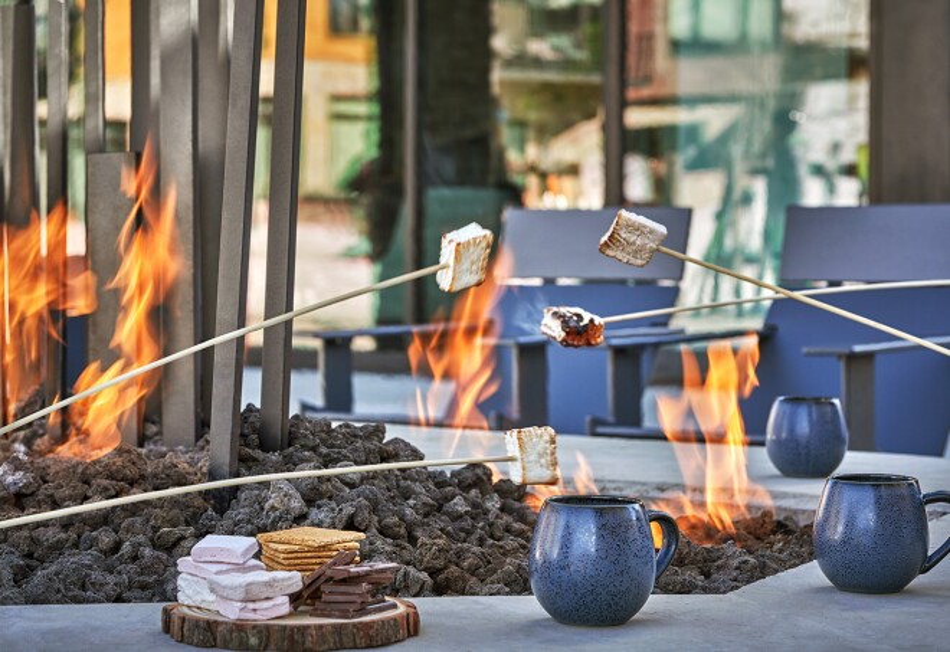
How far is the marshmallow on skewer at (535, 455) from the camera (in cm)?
223.9
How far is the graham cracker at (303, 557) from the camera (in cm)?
236.5
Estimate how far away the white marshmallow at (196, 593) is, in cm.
230.5
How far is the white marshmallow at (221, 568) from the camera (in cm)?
231.4
